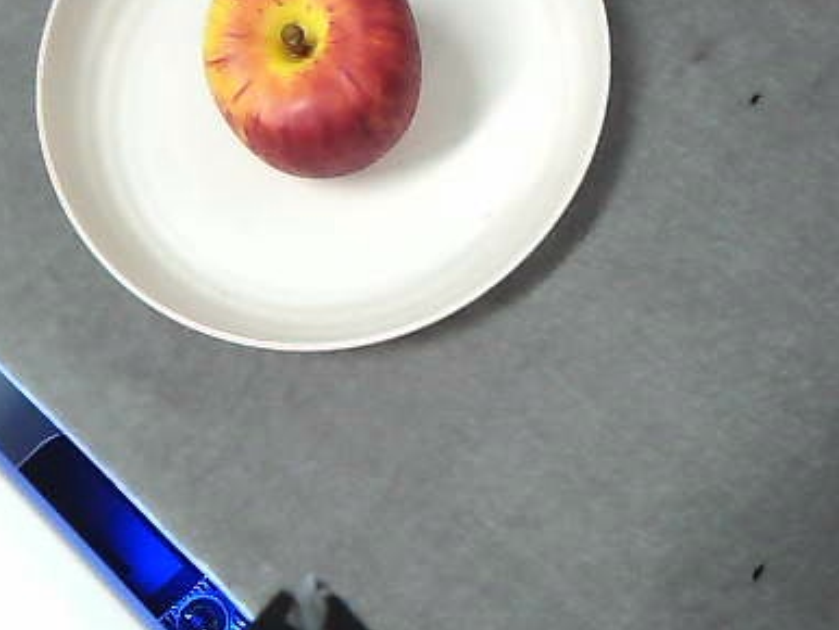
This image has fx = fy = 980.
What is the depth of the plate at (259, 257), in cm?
34.8
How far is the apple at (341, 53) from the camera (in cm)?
31.3
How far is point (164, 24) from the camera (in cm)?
37.5
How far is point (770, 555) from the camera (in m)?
0.33
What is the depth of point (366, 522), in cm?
34.4
